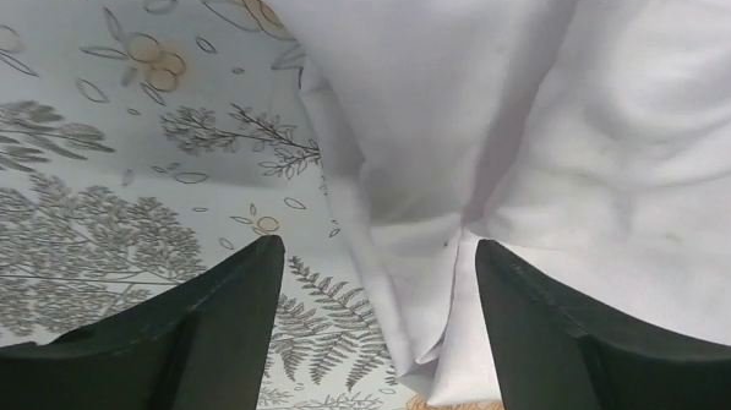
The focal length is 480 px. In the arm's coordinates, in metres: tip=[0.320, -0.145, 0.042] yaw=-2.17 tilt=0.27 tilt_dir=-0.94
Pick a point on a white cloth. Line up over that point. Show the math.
White cloth: pixel (545, 76)
Where the gripper would land: (375, 226)
Offset right in the image ≈ 0.040 m
Offset up in the image ≈ 0.057 m
Image right, in the arm's axes = (cos(yaw), sin(yaw)) = (cos(-2.17), sin(-2.17)) = (-0.564, -0.826)
Image up, in the arm's axes = (-sin(yaw), cos(yaw)) = (0.826, -0.564)
Move = offset right × image right + offset up × image up = 0.040 × (-0.564, -0.826) + 0.057 × (0.826, -0.564) = (0.025, -0.065) m
New position = tip + move = (0.320, -0.145) + (0.025, -0.065) = (0.345, -0.210) m
Length of the move = √(0.025² + (-0.065)²) = 0.070 m
Lined up before moving (within 0.02 m)? 0.070 ≥ 0.02, so no
